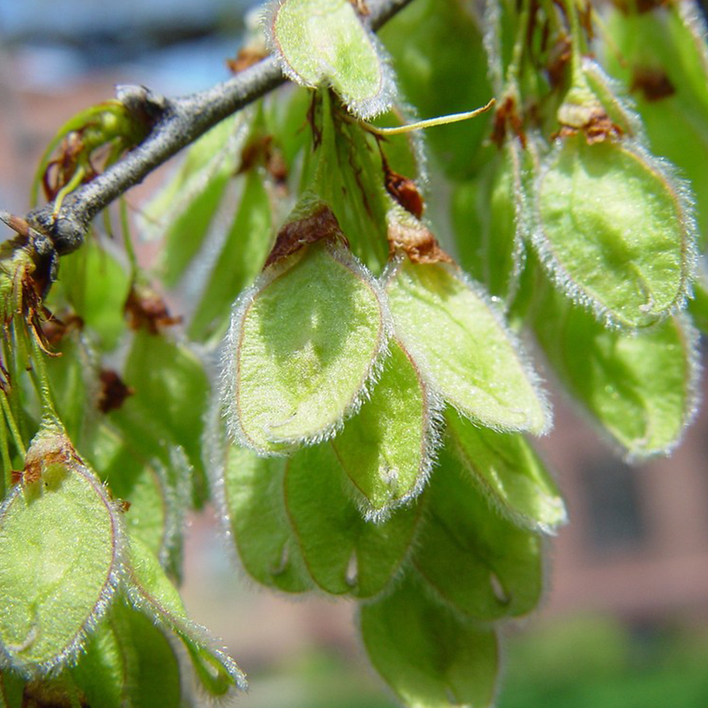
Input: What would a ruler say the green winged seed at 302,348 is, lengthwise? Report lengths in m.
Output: 0.012
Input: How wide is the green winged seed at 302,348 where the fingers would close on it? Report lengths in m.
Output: 0.008
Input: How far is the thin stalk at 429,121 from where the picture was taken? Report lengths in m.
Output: 0.083
